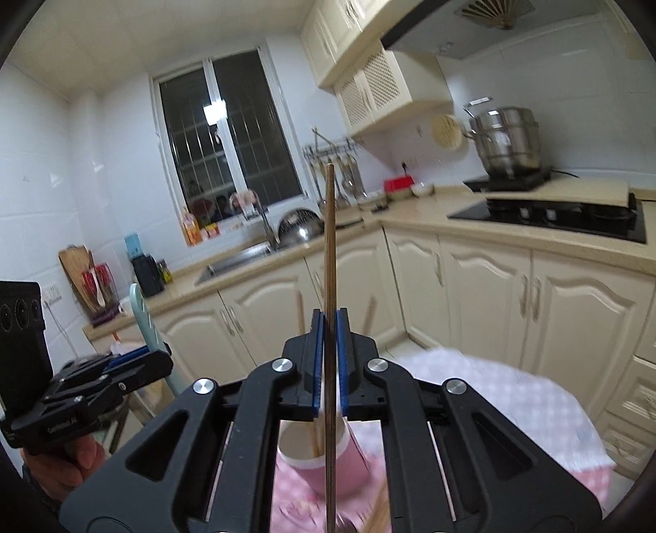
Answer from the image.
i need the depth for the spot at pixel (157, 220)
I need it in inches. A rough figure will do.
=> Roughly 54 inches from the viewpoint.
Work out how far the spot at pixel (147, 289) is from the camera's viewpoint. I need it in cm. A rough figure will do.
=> About 114 centimeters.
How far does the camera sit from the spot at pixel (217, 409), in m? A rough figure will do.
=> Maybe 0.06 meters.
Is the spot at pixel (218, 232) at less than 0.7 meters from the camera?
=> no
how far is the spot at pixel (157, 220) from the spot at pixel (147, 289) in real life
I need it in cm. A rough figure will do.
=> It's about 48 centimeters.
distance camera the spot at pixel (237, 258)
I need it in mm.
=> 1460 millimeters from the camera.
